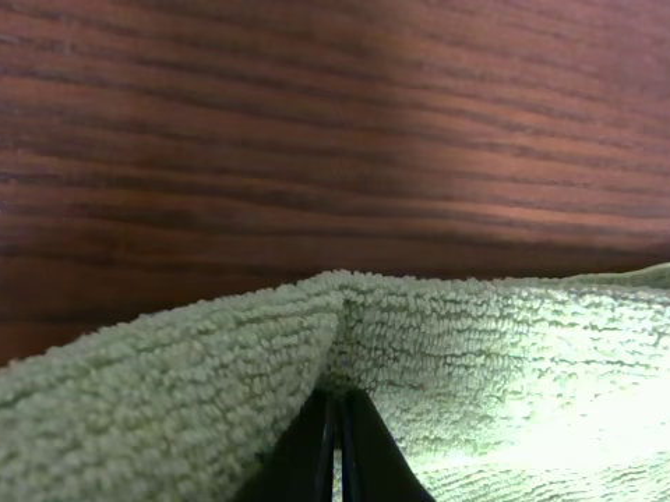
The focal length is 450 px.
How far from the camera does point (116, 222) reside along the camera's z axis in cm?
8.3

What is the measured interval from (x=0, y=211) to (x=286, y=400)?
59 mm

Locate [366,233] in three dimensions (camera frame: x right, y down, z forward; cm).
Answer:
(0.7, -0.4, 10.5)

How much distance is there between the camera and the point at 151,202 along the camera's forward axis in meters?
0.085

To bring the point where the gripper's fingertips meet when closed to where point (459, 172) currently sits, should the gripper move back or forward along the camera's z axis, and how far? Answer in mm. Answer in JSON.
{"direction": "forward", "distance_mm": 20}

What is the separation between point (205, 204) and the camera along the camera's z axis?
89mm

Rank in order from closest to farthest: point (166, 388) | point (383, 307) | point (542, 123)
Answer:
1. point (166, 388)
2. point (383, 307)
3. point (542, 123)

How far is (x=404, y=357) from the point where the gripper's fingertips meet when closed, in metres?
0.020

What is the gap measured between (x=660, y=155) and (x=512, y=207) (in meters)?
0.068

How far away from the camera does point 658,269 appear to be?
0.143 m

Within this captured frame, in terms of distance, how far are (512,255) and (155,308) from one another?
9.2 cm

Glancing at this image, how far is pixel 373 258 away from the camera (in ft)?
0.347

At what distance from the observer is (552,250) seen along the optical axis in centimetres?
13.1

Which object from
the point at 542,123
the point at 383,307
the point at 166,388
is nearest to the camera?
the point at 166,388

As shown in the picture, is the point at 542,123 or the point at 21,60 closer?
the point at 21,60

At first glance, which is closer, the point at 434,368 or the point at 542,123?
the point at 434,368

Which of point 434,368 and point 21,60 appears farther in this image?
point 434,368

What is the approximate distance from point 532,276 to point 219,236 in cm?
8.8

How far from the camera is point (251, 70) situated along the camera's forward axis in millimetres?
92

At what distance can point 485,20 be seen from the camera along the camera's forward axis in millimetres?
115

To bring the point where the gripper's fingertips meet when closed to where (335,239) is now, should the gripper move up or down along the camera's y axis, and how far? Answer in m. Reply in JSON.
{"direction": "up", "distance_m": 0.037}

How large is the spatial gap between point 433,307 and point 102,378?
0.064 meters

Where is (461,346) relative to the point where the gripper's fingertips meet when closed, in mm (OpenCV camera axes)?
(29, -13, 6)

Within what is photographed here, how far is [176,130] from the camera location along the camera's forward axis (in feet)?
0.283

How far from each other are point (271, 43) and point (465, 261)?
70mm

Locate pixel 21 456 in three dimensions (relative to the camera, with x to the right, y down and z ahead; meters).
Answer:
(-0.043, 0.028, 0.061)

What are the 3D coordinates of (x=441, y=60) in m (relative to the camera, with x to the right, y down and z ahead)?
(0.026, -0.047, 0.110)
